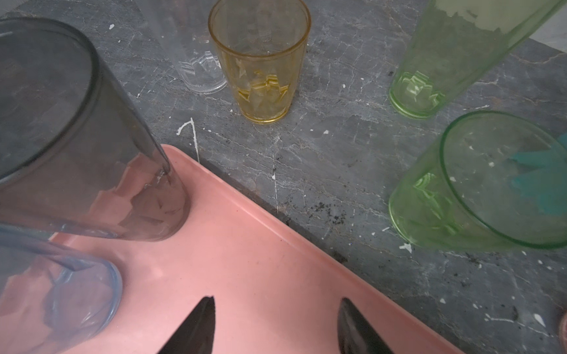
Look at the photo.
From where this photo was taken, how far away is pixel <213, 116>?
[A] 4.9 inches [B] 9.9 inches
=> [B]
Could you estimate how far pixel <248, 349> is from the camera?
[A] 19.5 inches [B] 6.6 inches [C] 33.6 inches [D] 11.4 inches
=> [B]
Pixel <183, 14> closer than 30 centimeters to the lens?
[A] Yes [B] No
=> [A]
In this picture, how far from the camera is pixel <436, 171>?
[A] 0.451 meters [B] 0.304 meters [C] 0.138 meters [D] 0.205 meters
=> [C]
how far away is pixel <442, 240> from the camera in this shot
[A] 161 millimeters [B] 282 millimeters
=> [A]
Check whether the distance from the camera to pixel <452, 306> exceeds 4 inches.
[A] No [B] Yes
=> [B]
